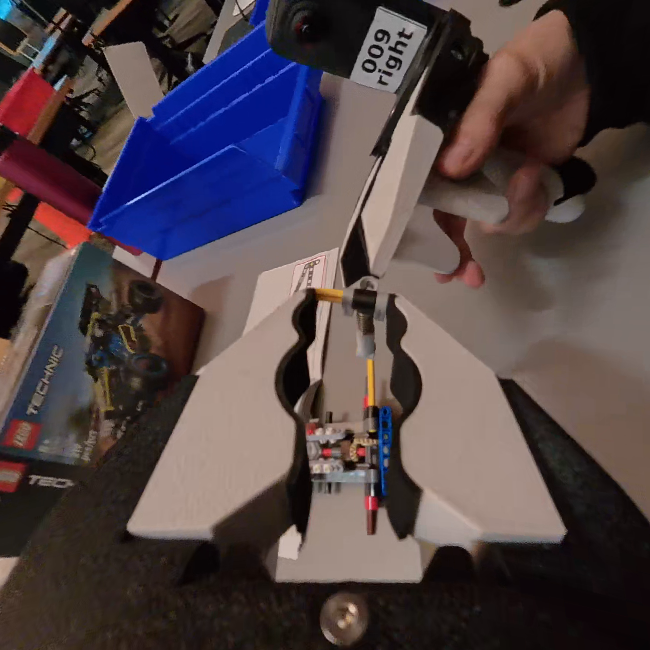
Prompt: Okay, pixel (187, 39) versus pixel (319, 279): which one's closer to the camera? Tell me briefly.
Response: Going with pixel (319, 279).

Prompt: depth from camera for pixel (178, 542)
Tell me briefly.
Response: I'd estimate 0.062 metres.

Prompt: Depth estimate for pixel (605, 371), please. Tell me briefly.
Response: It's 0.216 metres away.

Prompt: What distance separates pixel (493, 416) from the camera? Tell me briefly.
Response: I'd say 0.082 metres.

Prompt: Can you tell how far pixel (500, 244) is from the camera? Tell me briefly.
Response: Estimated at 0.292 metres.

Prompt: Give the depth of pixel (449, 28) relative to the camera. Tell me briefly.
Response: Roughly 0.170 metres.

